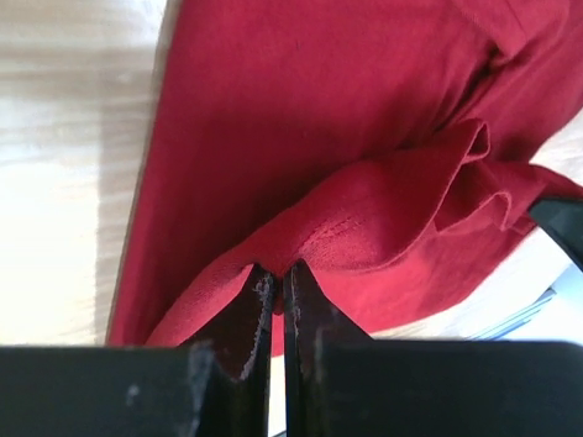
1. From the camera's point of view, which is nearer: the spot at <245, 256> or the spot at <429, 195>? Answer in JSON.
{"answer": "spot at <245, 256>"}
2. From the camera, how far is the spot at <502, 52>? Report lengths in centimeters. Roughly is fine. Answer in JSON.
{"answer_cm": 20}
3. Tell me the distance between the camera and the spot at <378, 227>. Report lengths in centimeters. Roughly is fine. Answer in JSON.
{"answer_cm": 18}
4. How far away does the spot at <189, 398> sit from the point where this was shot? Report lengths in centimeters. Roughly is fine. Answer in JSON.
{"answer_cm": 3}
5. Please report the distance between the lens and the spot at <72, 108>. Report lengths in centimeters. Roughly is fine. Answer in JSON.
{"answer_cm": 13}
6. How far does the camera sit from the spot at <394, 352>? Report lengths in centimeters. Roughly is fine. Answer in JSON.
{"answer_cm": 3}
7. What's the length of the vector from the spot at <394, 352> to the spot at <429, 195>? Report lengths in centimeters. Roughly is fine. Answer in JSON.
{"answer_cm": 16}
